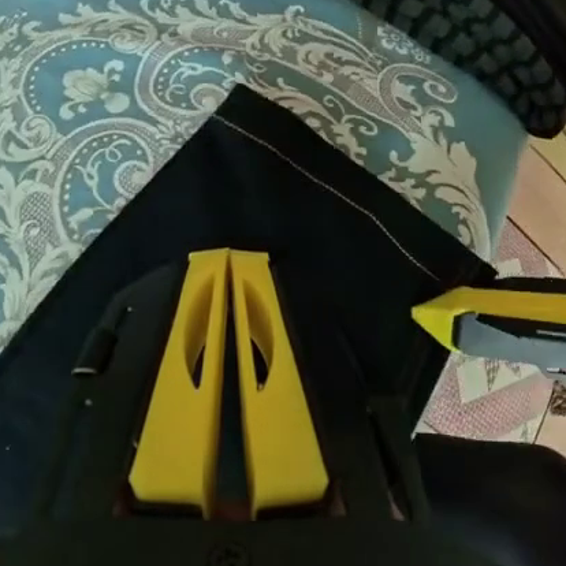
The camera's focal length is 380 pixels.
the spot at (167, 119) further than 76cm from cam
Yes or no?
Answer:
no
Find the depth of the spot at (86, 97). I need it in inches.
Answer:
Estimated at 13in.
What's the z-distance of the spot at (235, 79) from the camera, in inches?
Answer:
Roughly 15in from the viewpoint.
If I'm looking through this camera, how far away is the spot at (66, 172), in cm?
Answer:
32cm.
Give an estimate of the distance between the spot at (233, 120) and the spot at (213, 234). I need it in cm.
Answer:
Around 12cm, point to point.
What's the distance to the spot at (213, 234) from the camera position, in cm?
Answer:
Looks like 33cm.
